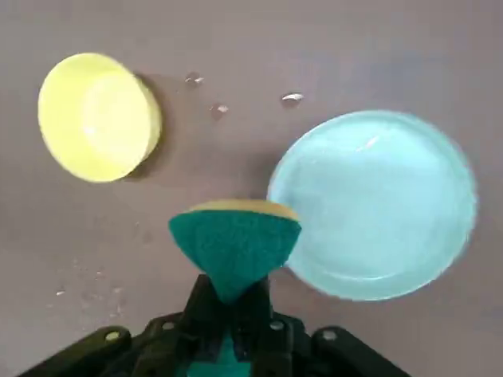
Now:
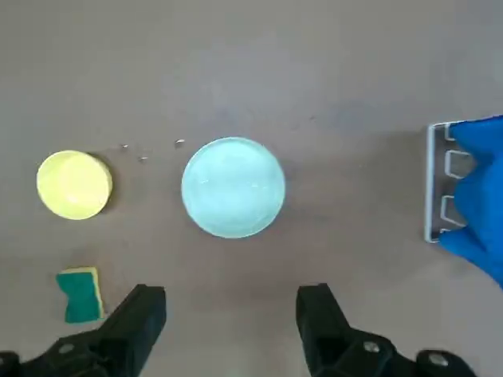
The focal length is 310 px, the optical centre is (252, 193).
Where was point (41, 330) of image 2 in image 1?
[10, 310]
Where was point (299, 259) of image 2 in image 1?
[428, 365]
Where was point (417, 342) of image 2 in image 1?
out of view
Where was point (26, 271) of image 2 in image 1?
[9, 226]
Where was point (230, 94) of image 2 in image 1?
[425, 29]
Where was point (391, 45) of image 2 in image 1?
out of view
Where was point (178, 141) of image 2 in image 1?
[292, 97]
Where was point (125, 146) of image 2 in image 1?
[197, 80]
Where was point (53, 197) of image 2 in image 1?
[60, 129]
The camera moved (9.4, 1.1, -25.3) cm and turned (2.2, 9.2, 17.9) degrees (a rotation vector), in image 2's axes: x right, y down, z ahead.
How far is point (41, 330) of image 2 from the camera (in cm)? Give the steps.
In image 1: (10, 310)
Lens distortion: small
Without the rotation = (10, 310) rotated by (-2.2, -9.2, -17.9) degrees = (-27, 432)
Shift in y = 432 − 330 = 102 px
Pixels from centre = 432 − 193 = 239 px
Depth = (focal length × move down − pixels from centre × move ahead) / shift = (310 × 1.1 − 239 × (-25.3)) / 102 = (341 − (-6046.7)) / 102 = 6387.7 / 102 = 62.6 cm
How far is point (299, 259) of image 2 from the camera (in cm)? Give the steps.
In image 1: (428, 365)
Lens distortion: small
Without the rotation = (428, 365) rotated by (-2.2, -9.2, -17.9) degrees = (412, 314)
Shift in x = 412 − 299 = 113 px
Pixels from centre = 412 − 252 = 160 px
Depth = (focal length × move right − pixels from centre × move ahead) / shift = (310 × 9.4 − 160 × (-25.3)) / 113 = (2914 − (-4048)) / 113 = 6962 / 113 = 61.6 cm
